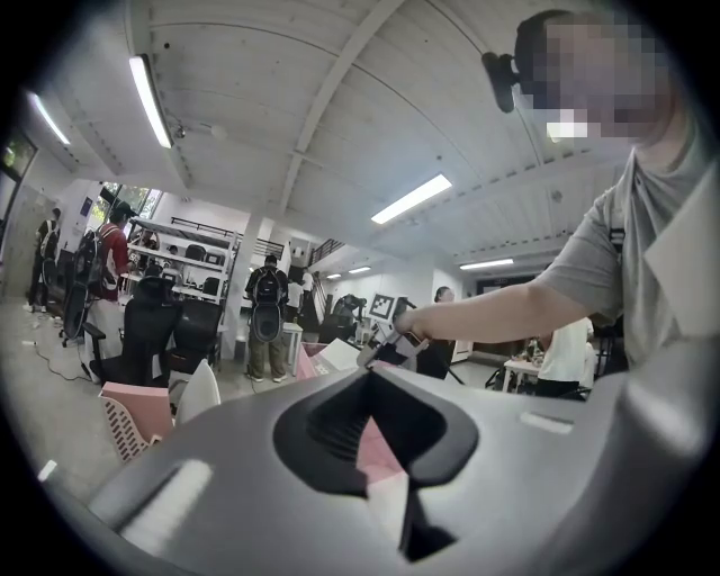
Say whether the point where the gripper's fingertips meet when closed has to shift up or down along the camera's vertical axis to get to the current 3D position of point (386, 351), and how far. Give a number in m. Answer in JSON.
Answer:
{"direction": "down", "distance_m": 0.103}

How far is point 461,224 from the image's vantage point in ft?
8.765

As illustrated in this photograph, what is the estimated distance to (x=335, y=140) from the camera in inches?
58.70

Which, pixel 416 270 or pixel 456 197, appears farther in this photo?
pixel 416 270

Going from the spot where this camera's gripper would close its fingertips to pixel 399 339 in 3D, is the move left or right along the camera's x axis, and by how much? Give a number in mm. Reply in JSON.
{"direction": "right", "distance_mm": 73}

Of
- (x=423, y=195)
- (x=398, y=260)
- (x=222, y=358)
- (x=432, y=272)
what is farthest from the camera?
(x=398, y=260)

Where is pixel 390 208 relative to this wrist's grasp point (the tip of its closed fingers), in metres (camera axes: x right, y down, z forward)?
(0.343, -0.997, 1.862)

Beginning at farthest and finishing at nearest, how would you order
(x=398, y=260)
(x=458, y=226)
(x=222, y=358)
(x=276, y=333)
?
1. (x=398, y=260)
2. (x=458, y=226)
3. (x=222, y=358)
4. (x=276, y=333)

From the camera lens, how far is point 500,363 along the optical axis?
3910mm

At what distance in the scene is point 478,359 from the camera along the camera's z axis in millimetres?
4412

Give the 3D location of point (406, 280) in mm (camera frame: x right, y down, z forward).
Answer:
(1134, -116, 4263)

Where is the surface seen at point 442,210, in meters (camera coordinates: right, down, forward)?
(1.167, -1.082, 2.226)

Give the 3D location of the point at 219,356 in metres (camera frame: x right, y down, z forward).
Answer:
(-2.274, 1.135, 2.133)

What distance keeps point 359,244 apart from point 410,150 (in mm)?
2341

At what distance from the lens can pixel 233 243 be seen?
6.688 ft

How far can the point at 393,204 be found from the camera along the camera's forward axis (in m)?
1.886

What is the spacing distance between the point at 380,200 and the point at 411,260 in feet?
7.017

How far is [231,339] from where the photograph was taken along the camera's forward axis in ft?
7.668

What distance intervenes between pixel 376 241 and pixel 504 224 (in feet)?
8.138

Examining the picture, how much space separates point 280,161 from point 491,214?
316.7 cm

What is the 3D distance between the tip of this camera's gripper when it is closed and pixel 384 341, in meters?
0.269

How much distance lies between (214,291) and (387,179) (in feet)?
9.321

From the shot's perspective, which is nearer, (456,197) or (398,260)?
(456,197)

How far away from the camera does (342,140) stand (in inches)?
58.57

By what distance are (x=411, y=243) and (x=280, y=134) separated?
316.8 cm

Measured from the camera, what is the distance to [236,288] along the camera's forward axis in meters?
2.468

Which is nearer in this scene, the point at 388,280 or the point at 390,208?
the point at 390,208
